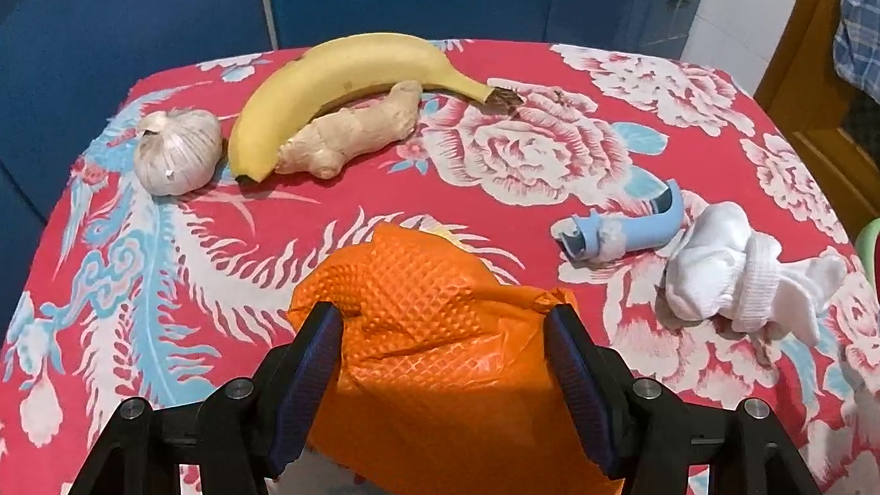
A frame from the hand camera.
(1) With the crumpled white cloth at pixel [739, 274] as the destination, does the banana travel closer to the camera or farther from the camera?
Solution: closer
(2) To reach the crumpled white cloth at pixel [739, 274], which is stationary, would the ginger root move closer to the camera or farther from the camera?
Solution: closer
(3) To place the crumpled white cloth at pixel [739, 274] at the garlic bulb, would a person move it down or up in the picture?
Solution: up
(4) The banana is where the garlic bulb has to end up. Which way does it move, left or right?
Solution: right
